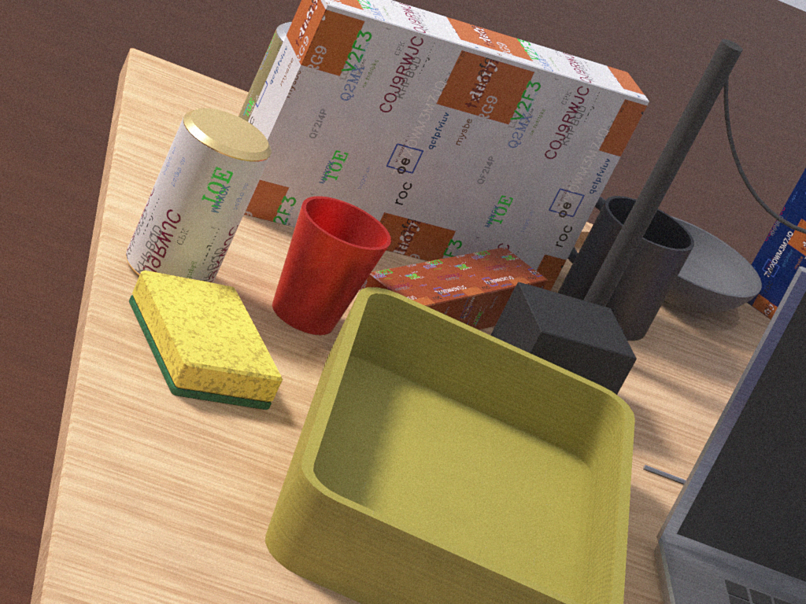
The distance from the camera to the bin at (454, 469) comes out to 1.61m.
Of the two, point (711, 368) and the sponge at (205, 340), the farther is point (711, 368).
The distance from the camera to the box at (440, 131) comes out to 1.84m.
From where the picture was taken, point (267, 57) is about 1.86m away.
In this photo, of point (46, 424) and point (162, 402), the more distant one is point (46, 424).
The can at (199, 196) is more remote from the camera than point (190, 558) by 0.23m.
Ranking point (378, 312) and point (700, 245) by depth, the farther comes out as point (700, 245).
